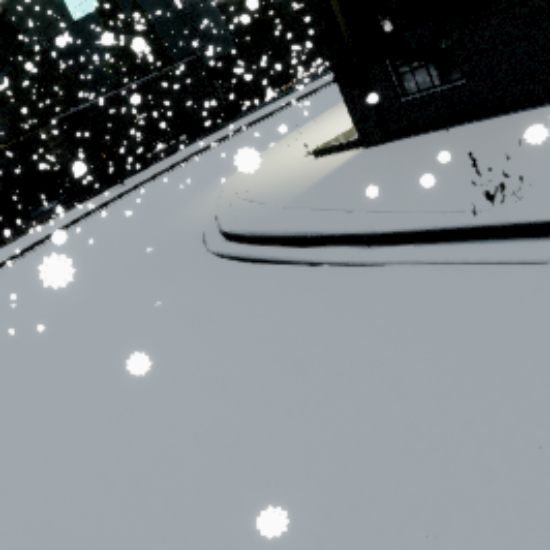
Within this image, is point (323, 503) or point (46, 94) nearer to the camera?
point (323, 503)

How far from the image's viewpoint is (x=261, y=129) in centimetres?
3233

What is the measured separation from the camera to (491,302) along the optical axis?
20.7 ft

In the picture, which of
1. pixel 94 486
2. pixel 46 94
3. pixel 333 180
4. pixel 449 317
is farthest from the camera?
pixel 46 94

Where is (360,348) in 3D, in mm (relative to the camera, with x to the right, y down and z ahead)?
(741, 673, 6439)

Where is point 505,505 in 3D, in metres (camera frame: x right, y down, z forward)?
(1.21, 1.26, 3.99)

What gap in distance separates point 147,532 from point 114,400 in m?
2.86

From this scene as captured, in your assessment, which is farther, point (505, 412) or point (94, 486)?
point (94, 486)

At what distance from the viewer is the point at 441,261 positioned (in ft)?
24.6

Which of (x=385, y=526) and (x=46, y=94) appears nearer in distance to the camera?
(x=385, y=526)

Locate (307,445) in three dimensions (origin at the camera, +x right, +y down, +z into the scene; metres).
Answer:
(0.20, 1.30, 5.24)

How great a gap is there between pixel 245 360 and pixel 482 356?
8.33ft

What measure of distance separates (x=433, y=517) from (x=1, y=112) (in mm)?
51597

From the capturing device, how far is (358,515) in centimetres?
431

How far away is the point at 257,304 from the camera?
8733mm

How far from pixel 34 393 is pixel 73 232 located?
61.0 feet

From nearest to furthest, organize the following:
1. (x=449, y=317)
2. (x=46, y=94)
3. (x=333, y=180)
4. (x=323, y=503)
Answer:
1. (x=323, y=503)
2. (x=449, y=317)
3. (x=333, y=180)
4. (x=46, y=94)

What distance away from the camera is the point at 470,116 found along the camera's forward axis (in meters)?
12.5

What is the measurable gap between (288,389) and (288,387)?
4cm

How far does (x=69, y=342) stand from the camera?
35.1 ft

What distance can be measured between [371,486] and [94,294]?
32.6 ft

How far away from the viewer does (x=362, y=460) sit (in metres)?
4.81

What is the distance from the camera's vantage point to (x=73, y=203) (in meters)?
37.2
